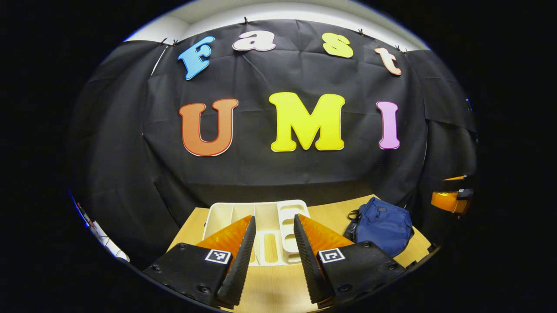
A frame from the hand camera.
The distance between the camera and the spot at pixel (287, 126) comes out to 21.6 inches.
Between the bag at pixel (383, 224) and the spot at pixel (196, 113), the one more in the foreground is the bag at pixel (383, 224).
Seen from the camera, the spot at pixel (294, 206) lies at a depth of 16.9 inches.
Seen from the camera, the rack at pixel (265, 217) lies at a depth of 18.1 inches.
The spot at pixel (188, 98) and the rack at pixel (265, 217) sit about 26.7 inches from each other.
